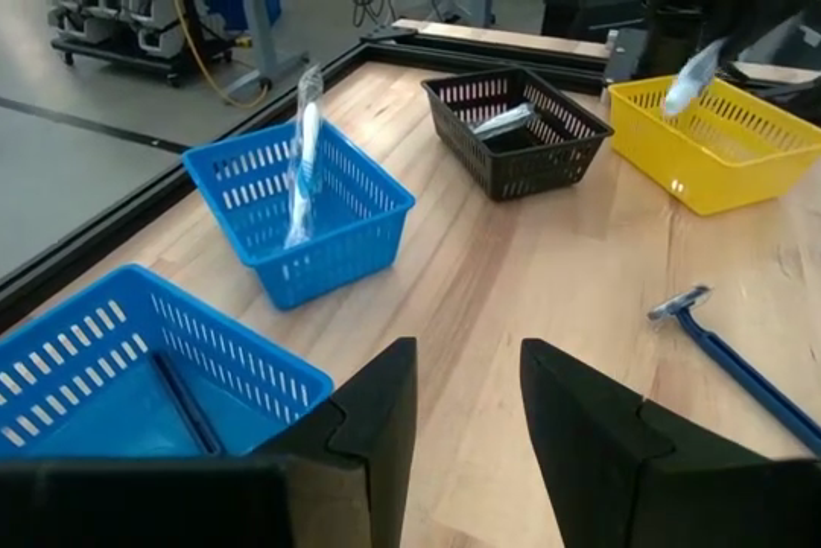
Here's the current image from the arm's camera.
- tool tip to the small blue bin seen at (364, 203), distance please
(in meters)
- ~0.274 metres
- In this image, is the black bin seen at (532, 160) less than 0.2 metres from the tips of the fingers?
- No
